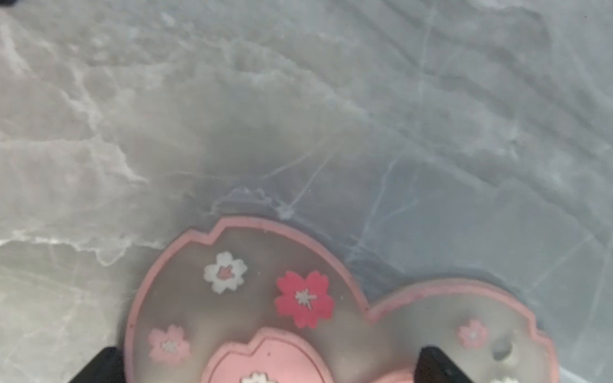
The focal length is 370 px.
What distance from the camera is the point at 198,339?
97 millimetres

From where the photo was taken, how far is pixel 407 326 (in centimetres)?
10.7

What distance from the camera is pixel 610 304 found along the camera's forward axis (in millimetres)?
117

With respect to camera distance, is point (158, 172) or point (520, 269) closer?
point (158, 172)

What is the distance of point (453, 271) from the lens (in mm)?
107

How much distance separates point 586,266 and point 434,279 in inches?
1.73

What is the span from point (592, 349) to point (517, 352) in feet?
0.075

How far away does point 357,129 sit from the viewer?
0.315 ft

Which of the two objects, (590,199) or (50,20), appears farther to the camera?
(590,199)

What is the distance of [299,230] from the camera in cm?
9.8

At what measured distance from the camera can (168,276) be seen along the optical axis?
94 millimetres

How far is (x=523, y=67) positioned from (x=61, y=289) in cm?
13.2

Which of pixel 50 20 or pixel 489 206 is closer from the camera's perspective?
pixel 50 20

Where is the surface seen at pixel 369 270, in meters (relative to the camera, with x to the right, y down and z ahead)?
(0.016, 0.019, 0.103)

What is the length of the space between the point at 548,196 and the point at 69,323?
5.20 inches

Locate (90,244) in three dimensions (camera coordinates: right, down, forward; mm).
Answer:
(-56, 13, 91)

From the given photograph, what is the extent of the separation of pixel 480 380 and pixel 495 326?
1.5 centimetres

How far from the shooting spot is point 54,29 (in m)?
0.080

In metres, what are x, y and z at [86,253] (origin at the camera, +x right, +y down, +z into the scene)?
(-0.057, 0.015, 0.091)

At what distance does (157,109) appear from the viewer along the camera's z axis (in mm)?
87

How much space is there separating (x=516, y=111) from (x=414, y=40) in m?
0.033
